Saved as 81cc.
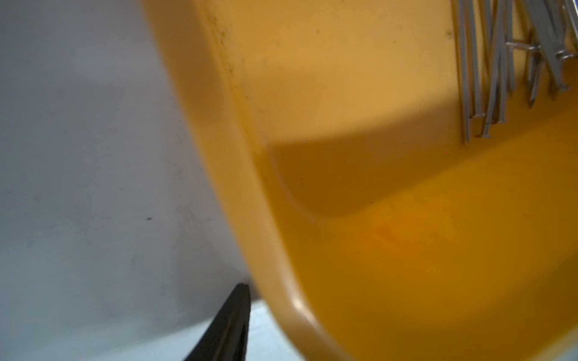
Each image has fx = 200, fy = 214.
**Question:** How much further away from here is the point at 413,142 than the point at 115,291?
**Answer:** 0.020 meters

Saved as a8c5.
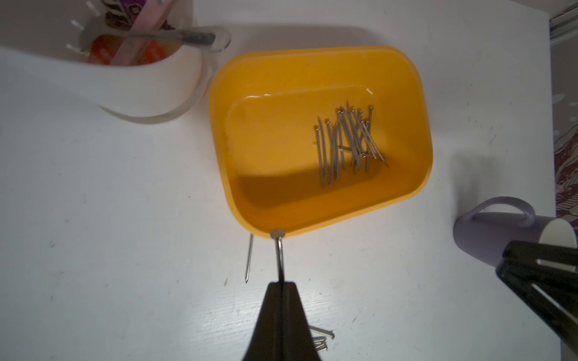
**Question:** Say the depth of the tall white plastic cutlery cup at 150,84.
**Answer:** 0.136 meters

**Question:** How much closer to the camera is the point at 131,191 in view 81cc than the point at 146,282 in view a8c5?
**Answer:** 0.134 meters

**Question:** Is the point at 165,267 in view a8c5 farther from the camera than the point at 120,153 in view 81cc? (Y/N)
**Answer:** Y

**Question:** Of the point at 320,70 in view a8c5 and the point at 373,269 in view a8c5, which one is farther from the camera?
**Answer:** the point at 373,269 in view a8c5

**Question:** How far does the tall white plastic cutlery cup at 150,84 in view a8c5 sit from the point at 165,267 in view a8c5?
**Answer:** 0.177 meters

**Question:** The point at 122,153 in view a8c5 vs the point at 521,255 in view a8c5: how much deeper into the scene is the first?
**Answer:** 0.077 meters

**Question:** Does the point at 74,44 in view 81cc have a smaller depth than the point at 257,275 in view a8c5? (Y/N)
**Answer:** Y

